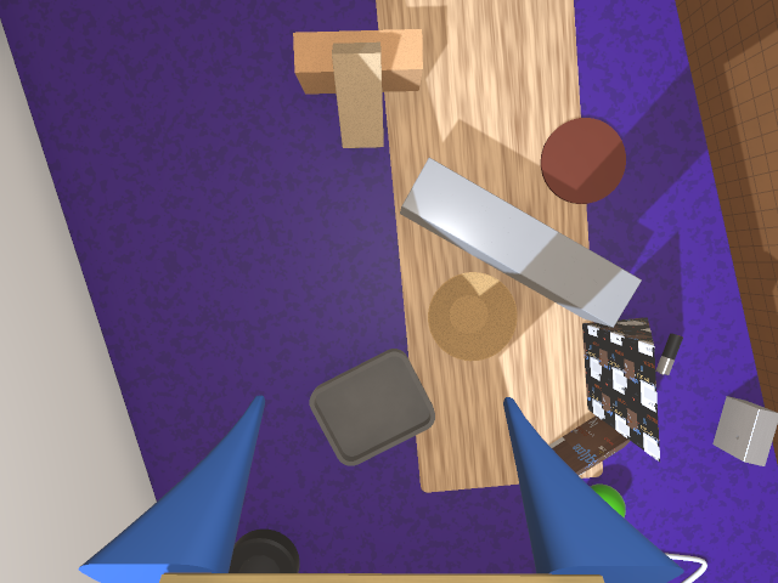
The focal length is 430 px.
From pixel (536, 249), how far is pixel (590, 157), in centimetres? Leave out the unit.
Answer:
15.5
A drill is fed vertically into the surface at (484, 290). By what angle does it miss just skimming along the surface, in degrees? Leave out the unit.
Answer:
51
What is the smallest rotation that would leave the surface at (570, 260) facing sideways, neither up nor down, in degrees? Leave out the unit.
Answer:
90
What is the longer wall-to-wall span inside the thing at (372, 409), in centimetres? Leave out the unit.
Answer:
12.0
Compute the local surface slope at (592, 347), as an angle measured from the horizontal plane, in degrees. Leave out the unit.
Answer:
90
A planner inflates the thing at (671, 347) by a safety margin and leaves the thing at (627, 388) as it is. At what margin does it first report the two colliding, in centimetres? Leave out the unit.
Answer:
0.6
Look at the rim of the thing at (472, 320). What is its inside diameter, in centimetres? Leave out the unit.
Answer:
10.2
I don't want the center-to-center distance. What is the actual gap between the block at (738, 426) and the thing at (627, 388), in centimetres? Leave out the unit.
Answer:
8.9
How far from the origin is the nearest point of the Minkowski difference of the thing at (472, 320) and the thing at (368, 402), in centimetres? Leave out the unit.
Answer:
4.0
